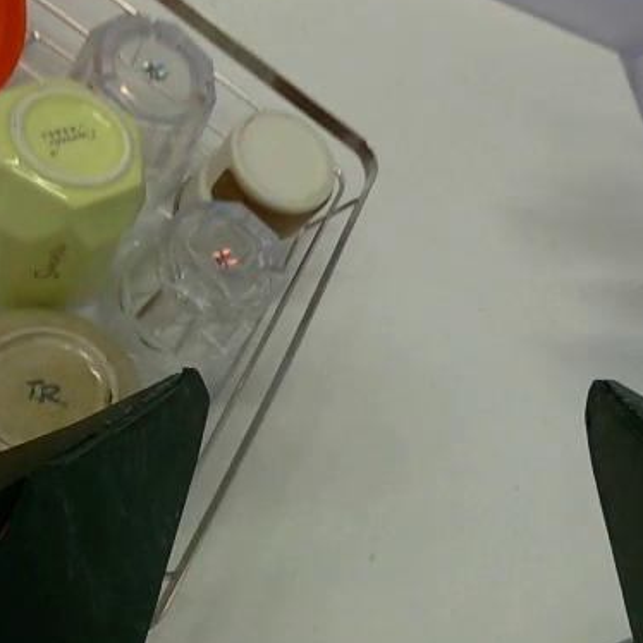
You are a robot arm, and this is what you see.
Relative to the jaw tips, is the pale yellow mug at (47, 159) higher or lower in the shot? Higher
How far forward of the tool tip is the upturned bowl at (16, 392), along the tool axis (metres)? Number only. 0.068
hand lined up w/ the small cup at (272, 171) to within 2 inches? Nope
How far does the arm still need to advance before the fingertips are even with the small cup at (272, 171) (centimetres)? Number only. 21.5
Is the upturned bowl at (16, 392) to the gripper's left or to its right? left
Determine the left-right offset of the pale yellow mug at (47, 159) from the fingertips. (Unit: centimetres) 15.0 to the left
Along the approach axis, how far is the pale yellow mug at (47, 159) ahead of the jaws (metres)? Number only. 0.140
